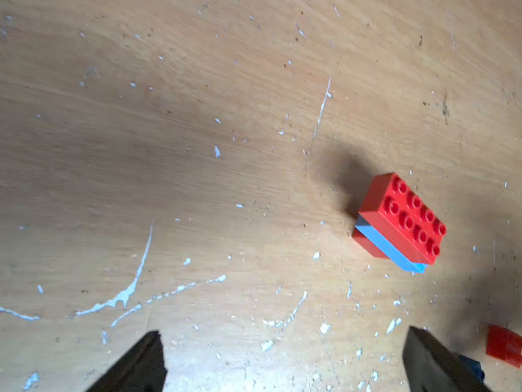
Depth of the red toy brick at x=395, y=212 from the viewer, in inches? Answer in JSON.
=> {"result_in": 7.6}
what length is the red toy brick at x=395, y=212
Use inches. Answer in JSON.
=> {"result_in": 2.7}
